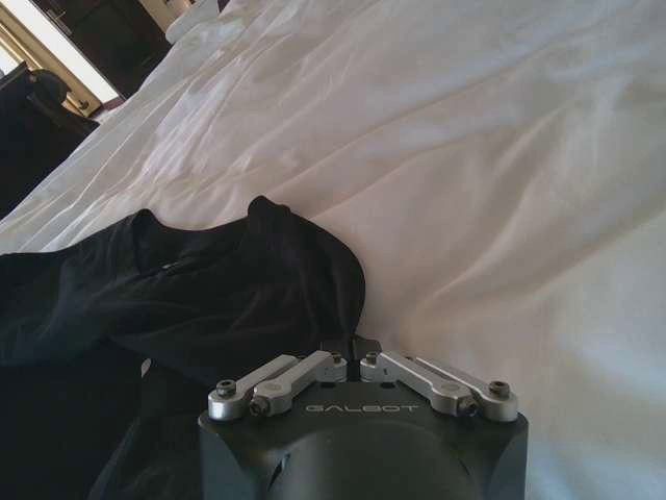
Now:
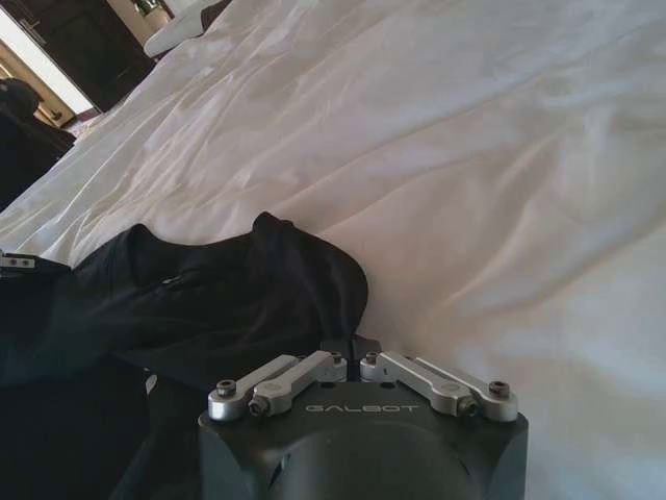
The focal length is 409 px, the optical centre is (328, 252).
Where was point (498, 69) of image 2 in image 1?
[506, 40]
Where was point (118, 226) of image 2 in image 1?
[124, 211]
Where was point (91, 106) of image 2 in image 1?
[116, 95]
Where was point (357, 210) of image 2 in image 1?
[352, 194]
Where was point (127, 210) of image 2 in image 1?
[134, 195]
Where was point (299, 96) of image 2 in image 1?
[303, 76]
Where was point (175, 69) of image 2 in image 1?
[188, 53]
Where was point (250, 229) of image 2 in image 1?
[246, 213]
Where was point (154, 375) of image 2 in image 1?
[149, 359]
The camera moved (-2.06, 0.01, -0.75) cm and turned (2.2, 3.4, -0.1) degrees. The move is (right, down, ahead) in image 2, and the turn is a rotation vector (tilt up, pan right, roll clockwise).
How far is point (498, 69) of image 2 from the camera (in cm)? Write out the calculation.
Same point in image 1: (506, 40)
Lens distortion: small
With the camera's turn undone = (506, 40) rotated by (-2.2, -3.4, 0.1) degrees = (475, 64)
Parallax in x = 475 - 498 = -23 px
Pixels from centre = 475 - 328 = 147 px
Depth = (focal length * move right - pixels from centre * move ahead) / parallax = (409 * (-2.06) - 147 * (-0.75)) / (-23) = (-842.54 - (-110.25)) / (-23) = -732.29 / (-23) = 31.8 cm
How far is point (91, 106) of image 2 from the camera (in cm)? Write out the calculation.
Same point in image 1: (116, 95)
Lens distortion: small
With the camera's turn undone = (116, 95) rotated by (-2.2, -3.4, 0.1) degrees = (88, 108)
Parallax in x = 88 - 91 = -3 px, too small to triangulate
Depth by eye: about 436.5 cm
